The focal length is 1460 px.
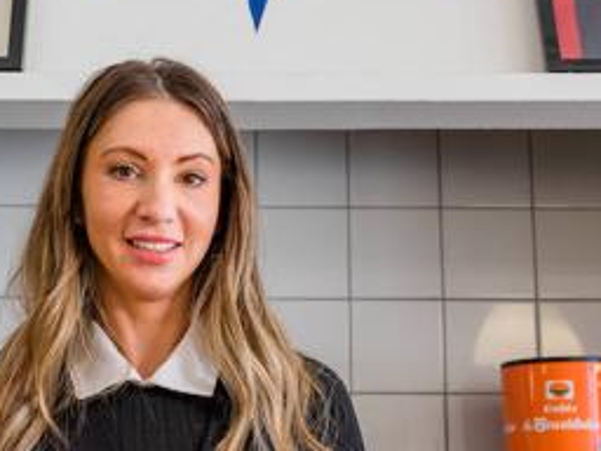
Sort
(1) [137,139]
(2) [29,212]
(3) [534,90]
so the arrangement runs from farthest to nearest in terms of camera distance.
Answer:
(2) [29,212]
(3) [534,90]
(1) [137,139]

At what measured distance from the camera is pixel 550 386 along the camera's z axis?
9.01ft

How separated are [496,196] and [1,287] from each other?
1076 mm

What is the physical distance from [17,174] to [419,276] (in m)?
0.89

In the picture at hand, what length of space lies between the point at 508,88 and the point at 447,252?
2.40ft

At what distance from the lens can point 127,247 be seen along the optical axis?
150 centimetres

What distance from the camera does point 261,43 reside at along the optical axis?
2508mm

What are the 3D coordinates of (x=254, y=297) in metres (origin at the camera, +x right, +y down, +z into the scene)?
(-0.05, 0.08, 1.62)

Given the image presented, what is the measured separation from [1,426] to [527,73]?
4.14 ft

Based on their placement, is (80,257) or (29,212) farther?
(29,212)

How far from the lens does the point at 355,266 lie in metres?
3.12

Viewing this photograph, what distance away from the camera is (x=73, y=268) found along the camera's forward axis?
161 centimetres

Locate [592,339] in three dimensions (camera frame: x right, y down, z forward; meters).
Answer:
(0.61, 0.24, 3.12)

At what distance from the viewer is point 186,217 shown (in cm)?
151

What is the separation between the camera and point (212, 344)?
1.59 metres

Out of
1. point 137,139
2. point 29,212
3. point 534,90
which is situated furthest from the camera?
point 29,212

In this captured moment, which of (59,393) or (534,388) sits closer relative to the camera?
(59,393)

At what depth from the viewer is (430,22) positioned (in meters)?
2.54

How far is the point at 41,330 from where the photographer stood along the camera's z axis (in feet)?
5.19

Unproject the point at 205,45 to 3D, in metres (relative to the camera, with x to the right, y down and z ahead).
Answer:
(-0.16, -0.31, 2.50)

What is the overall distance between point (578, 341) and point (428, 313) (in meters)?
0.32

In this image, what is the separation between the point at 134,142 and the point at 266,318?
250mm

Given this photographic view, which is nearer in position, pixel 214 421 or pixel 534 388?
pixel 214 421
